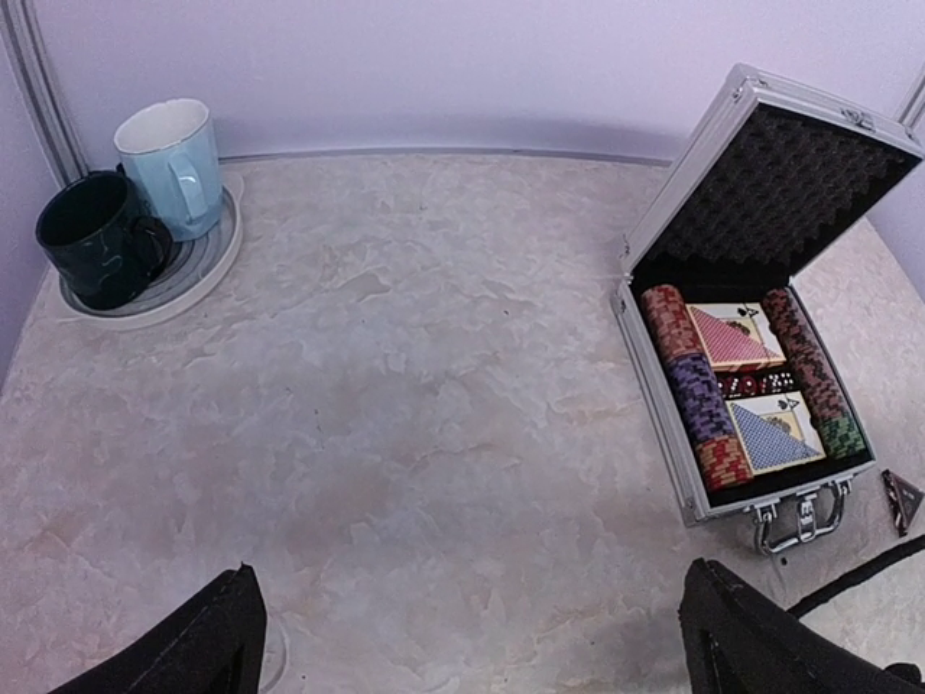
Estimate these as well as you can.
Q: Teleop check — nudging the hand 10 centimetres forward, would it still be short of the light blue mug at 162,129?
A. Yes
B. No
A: A. Yes
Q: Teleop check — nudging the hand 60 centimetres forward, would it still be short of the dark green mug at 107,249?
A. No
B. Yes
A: A. No
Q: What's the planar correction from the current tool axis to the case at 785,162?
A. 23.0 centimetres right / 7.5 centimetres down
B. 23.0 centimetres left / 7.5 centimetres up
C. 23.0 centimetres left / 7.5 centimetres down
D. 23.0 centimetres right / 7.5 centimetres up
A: D. 23.0 centimetres right / 7.5 centimetres up
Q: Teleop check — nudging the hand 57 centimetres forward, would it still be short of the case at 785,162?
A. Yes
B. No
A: B. No
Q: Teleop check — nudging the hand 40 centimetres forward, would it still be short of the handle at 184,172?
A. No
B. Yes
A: A. No
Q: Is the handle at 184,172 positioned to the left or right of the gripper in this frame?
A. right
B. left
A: B. left
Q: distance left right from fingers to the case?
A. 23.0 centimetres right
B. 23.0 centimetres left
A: A. 23.0 centimetres right
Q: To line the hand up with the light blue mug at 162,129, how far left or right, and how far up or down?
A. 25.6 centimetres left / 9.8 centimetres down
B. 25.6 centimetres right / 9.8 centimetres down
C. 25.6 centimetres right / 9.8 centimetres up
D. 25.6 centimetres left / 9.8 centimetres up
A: D. 25.6 centimetres left / 9.8 centimetres up
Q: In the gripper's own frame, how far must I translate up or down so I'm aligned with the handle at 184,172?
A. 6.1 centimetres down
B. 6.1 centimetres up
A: B. 6.1 centimetres up
